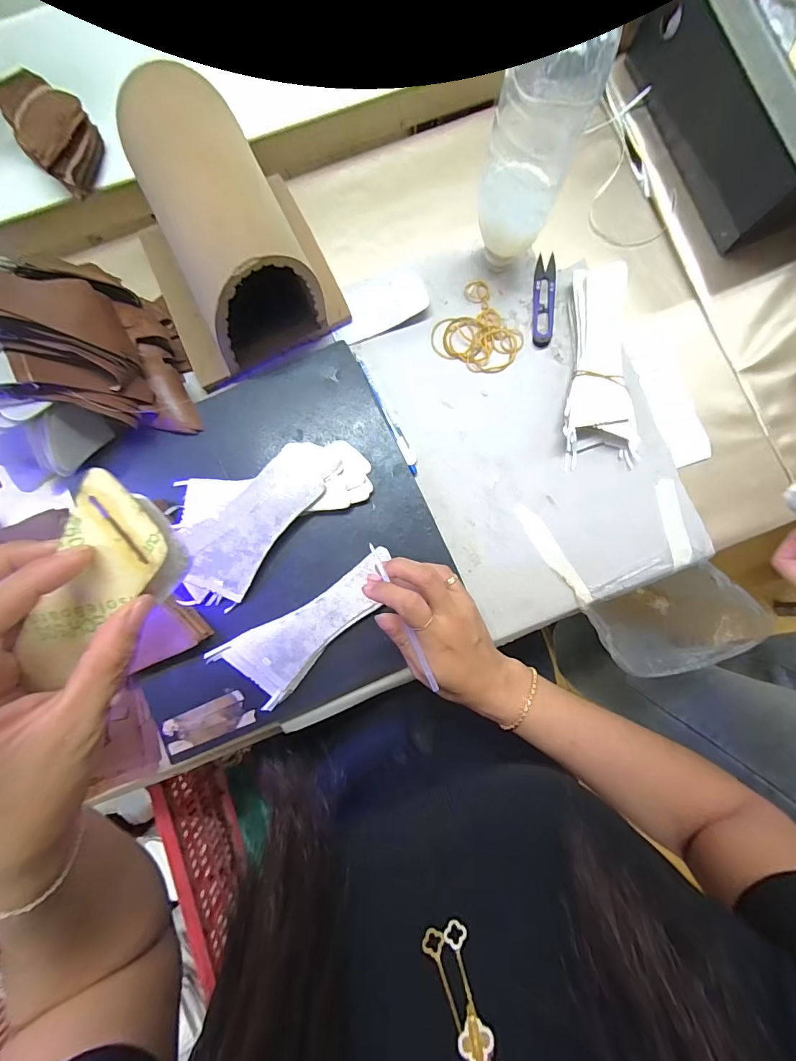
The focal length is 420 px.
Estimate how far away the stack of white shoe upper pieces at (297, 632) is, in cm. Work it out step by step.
Edge pixels: (206, 661), (385, 548)
True span parallel to the image plane ≈ 18.9 cm
Apparent span = √((385 - 206)² + (661 - 548)²) = 212 px
Depth = focal length · true span / apparent span = 420 · 18.9 / 212 = 37.4 cm
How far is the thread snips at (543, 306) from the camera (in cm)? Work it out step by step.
Edge pixels: (542, 255), (538, 348)
True span parallel to the image plane ≈ 9.6 cm
Apparent span = √((542 - 538)² + (348 - 255)²) = 93 px
Depth = focal length · true span / apparent span = 420 · 9.6 / 93 = 43.4 cm
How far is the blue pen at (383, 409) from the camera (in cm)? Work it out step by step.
Edge pixels: (355, 354), (416, 476)
True span parallel to the image plane ≈ 13.7 cm
Apparent span = √((416 - 355)² + (476 - 354)²) = 136 px
Depth = focal length · true span / apparent span = 420 · 13.7 / 136 = 42.3 cm
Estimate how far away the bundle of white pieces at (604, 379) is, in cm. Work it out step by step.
Edge pixels: (615, 263), (630, 468)
True span parallel to the image plane ≈ 20.2 cm
Apparent span = √((630 - 615)² + (468 - 263)²) = 206 px
Depth = focal length · true span / apparent span = 420 · 20.2 / 206 = 41.2 cm
